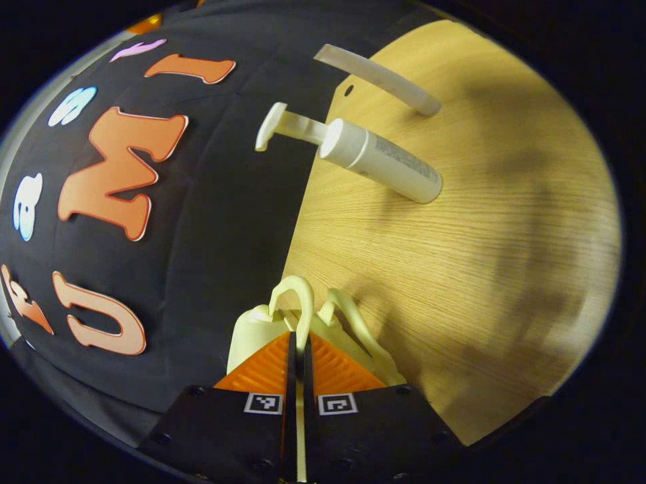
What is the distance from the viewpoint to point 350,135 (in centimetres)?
14.9

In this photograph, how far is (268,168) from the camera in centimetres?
57.4

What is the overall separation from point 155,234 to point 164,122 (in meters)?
0.356

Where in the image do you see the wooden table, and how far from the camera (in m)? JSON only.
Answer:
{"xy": [474, 268], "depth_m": 0.151}

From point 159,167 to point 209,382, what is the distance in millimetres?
836

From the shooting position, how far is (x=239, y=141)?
500 millimetres

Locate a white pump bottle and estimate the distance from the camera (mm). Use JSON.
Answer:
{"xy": [383, 160], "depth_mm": 168}

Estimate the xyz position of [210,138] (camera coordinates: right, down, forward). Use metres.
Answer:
(-0.291, -0.322, 0.458)

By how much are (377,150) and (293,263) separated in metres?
0.467

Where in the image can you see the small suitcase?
[259,333]

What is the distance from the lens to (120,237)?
37.4cm

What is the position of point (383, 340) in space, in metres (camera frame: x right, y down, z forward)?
(0.074, 0.128, 0.220)

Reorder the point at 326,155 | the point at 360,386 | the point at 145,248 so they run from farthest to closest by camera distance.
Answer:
the point at 145,248
the point at 326,155
the point at 360,386

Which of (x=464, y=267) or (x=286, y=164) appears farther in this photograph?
(x=286, y=164)

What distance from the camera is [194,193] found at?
1.562ft

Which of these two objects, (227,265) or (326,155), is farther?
(227,265)

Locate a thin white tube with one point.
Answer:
[380,80]

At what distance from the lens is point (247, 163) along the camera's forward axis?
0.539m

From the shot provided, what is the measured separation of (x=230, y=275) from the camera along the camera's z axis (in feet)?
1.856

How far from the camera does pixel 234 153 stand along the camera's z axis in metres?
0.510

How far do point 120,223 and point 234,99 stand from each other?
1.669 ft
